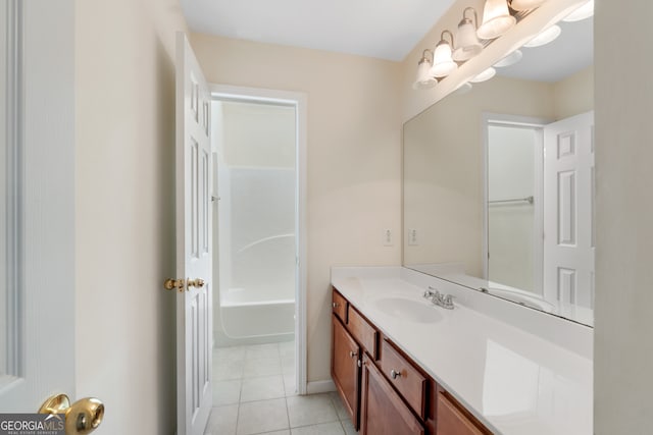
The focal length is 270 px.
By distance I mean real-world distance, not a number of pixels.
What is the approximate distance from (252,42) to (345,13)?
0.64m

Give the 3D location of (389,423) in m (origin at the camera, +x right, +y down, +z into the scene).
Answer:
(0.25, 0.81, 1.07)

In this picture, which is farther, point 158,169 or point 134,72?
point 158,169

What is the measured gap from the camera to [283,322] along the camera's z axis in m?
2.72

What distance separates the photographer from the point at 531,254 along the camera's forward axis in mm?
1131

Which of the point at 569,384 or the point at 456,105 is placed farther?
the point at 456,105

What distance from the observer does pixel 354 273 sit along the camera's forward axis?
1.93 metres

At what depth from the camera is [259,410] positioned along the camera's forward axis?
1.72 metres

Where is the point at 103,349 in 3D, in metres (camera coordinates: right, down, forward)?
(-0.66, 0.39, 0.80)

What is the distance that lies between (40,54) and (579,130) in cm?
140

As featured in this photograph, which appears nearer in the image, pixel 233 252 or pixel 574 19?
pixel 574 19

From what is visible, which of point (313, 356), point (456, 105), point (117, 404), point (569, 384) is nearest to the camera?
point (569, 384)

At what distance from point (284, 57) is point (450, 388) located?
6.60 ft

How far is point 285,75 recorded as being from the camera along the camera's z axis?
1.86m

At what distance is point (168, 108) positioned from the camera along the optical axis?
138 centimetres

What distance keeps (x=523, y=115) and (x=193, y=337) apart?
1818 mm

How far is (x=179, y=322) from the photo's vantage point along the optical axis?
1.18 metres

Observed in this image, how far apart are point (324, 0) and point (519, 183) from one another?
1.37 meters

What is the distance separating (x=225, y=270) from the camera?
3021 millimetres

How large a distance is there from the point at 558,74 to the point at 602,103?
3.09 feet

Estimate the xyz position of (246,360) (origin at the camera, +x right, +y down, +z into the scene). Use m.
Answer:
(-0.69, 1.23, 2.35)

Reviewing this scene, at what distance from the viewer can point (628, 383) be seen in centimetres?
30

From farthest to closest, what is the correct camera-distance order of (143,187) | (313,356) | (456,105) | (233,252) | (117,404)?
(233,252), (313,356), (456,105), (143,187), (117,404)
